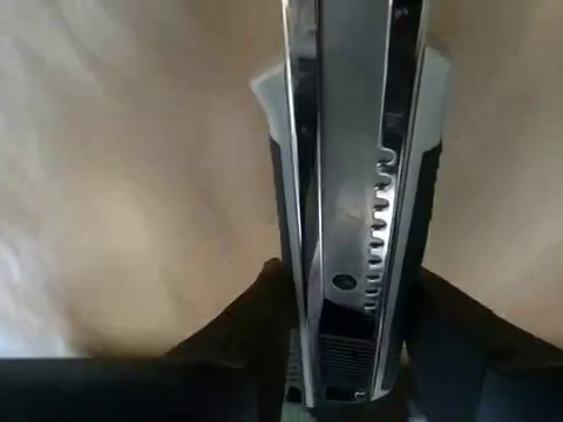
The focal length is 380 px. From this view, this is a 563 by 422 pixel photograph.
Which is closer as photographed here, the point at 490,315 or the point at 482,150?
the point at 490,315

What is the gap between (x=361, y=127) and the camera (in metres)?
0.064

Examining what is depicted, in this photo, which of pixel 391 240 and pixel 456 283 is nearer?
pixel 391 240

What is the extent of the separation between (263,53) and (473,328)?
0.068 m

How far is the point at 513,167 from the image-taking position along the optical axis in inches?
3.87

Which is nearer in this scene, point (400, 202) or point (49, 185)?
point (400, 202)

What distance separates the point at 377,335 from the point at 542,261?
8.7 centimetres

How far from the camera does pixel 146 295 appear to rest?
15.1 cm

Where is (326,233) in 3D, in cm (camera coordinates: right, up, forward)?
(0.9, -0.5, 7.6)

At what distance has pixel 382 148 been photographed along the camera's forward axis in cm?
6.5

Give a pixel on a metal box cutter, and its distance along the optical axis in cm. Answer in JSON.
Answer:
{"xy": [351, 201], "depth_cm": 7.1}

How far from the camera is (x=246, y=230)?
12.3cm

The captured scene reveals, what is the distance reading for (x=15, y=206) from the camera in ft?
0.386

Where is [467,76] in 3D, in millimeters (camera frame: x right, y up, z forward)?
(41, 30, 81)

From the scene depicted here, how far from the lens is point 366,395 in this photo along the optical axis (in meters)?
0.099

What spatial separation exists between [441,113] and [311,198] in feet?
0.091

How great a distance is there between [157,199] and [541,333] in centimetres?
19.3

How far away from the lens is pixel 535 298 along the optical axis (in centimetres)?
15.3
